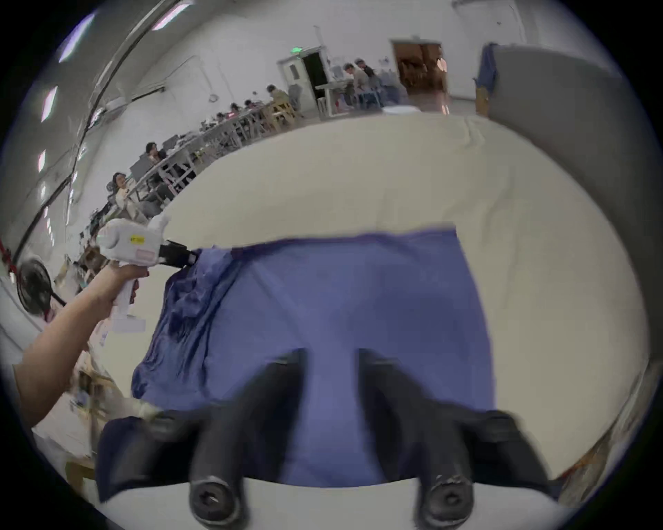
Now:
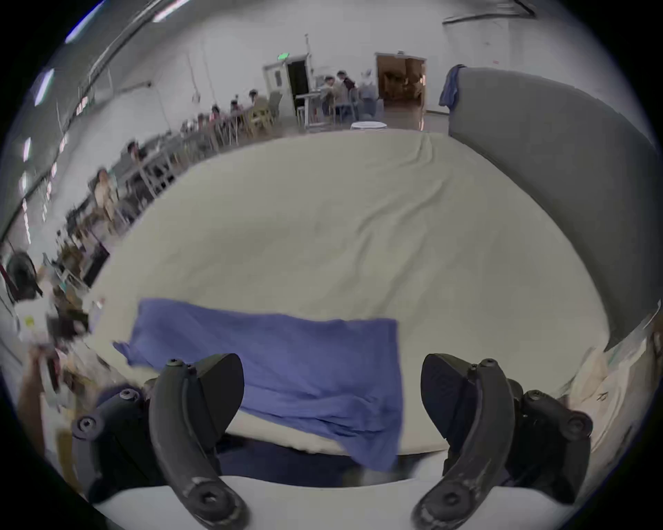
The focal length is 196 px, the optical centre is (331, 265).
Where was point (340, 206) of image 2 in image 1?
[403, 197]
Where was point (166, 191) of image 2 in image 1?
[187, 187]
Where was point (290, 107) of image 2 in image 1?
[311, 99]
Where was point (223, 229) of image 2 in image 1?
[249, 230]
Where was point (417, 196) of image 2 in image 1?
[490, 186]
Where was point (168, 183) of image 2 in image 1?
[190, 180]
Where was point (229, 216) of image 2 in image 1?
[256, 213]
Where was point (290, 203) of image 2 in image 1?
[335, 194]
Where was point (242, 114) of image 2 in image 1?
[262, 109]
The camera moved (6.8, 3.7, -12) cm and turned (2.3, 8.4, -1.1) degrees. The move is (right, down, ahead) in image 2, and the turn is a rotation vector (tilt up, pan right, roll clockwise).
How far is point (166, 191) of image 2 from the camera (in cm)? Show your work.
Match in image 1: (187, 187)
Lens distortion: too large to triangulate
Depth ≈ 95.9 cm
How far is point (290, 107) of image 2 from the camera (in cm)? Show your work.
Match in image 1: (311, 99)
Lens distortion: too large to triangulate
Depth ≈ 503.6 cm
